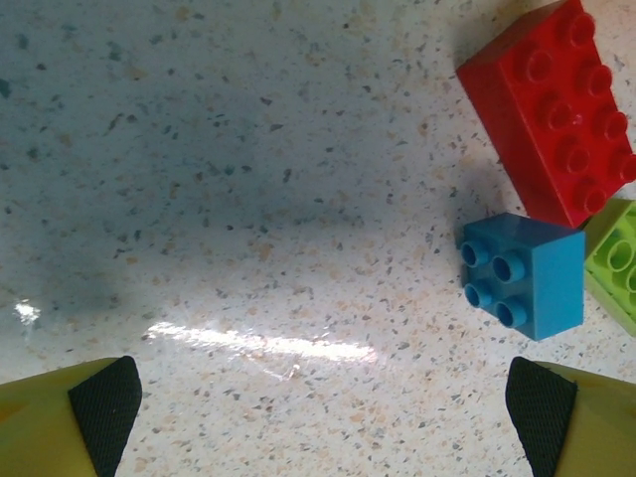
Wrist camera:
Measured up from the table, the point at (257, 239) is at 0in.
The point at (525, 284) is 1in above the table.
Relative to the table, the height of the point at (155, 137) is 0in.
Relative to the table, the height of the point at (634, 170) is 1in.
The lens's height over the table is 5in.
